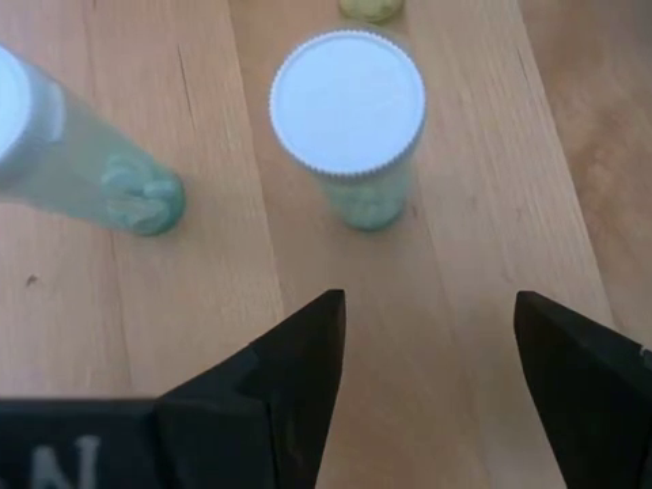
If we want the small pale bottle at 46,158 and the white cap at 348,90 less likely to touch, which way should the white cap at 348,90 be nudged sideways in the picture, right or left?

right

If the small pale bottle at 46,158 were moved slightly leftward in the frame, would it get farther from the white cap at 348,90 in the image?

yes

